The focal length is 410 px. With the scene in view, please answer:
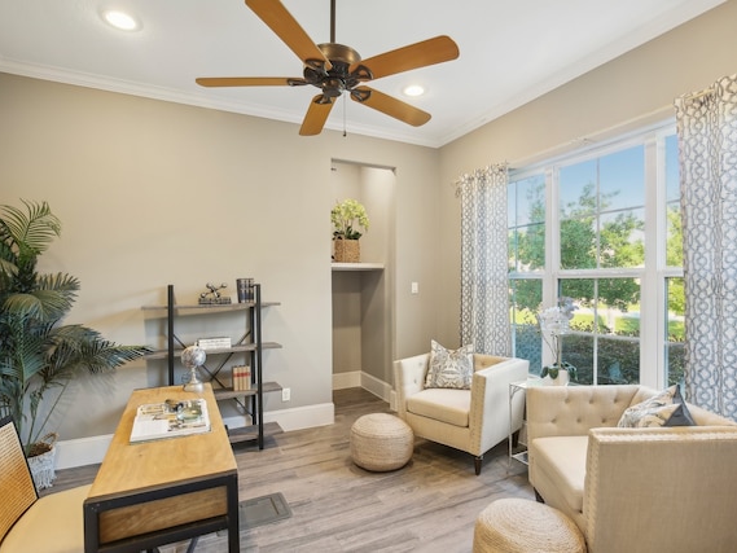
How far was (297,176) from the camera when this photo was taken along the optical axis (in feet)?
12.6

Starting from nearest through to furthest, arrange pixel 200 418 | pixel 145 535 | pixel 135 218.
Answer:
pixel 145 535 → pixel 200 418 → pixel 135 218

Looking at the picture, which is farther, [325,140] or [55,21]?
[325,140]

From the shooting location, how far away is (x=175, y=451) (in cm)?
154

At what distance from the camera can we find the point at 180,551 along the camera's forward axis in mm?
2105

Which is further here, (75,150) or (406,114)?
(75,150)

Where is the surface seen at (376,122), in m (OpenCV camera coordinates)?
(0.08, -1.49, 3.94)

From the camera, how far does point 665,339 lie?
2503 millimetres

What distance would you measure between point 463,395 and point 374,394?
186cm

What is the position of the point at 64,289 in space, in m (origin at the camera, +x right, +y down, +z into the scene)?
(-2.11, 0.09, 2.92)

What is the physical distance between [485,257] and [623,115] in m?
1.50

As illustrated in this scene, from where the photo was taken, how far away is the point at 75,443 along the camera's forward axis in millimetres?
3109

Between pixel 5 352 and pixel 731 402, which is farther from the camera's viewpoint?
pixel 5 352

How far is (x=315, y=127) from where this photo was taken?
2479mm

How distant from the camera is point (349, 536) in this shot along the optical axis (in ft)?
7.22

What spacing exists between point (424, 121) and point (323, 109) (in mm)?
570

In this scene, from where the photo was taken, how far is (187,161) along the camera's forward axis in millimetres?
3459

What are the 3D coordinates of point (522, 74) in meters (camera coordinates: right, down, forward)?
(1.16, -1.52, 3.02)

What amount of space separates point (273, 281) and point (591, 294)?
263cm

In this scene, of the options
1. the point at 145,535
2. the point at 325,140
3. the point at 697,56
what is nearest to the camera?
the point at 145,535

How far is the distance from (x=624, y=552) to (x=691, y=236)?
5.19ft

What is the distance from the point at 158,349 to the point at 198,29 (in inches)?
92.3

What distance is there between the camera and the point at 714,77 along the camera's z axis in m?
2.13
